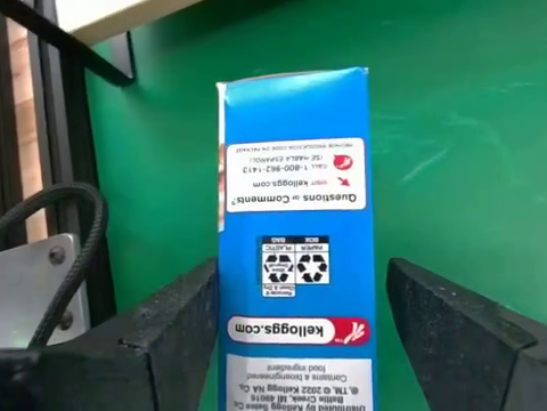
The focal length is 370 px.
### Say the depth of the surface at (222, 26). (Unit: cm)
approximately 18.4cm

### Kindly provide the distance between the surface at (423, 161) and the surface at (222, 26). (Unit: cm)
approximately 11.6cm

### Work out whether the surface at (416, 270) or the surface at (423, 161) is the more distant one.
the surface at (423, 161)

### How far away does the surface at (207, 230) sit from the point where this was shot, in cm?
approximately 17.4cm

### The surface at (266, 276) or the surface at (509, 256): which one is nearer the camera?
the surface at (266, 276)

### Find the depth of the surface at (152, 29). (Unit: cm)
approximately 19.2cm

